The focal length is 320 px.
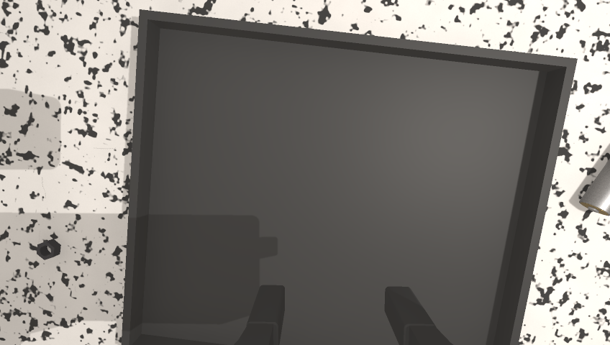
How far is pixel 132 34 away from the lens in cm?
23.0

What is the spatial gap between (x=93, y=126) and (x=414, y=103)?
0.233 meters

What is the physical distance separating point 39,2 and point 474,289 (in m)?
0.375

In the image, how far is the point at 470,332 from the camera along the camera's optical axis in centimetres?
24.5

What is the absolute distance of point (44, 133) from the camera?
0.240 metres

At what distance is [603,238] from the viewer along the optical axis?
0.778ft

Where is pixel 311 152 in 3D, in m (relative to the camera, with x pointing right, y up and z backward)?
(0.004, 0.015, -0.233)

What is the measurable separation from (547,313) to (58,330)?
0.378m

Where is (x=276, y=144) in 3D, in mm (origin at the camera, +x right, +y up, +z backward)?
(-20, 20, -233)

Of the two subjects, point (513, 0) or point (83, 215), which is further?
point (83, 215)

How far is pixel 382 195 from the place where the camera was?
235 mm

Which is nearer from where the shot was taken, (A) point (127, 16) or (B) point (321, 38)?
(B) point (321, 38)

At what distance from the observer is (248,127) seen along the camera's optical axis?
0.761 ft

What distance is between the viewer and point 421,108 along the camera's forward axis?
22.7 cm

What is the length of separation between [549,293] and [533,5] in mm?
207

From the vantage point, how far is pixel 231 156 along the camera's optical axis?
0.235m

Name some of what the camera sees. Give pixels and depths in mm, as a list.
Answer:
- tray (334,181): 235 mm
- nut (44,251): 247 mm

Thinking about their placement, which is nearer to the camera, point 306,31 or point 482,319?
point 306,31
